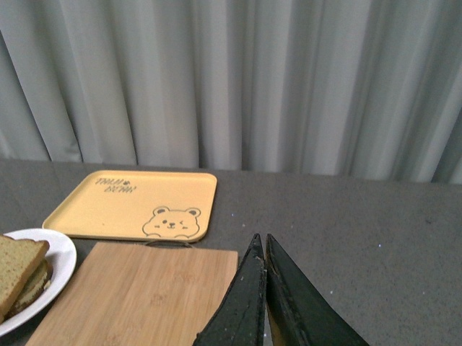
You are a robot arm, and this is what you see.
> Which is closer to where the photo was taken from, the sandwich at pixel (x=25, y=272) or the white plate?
the sandwich
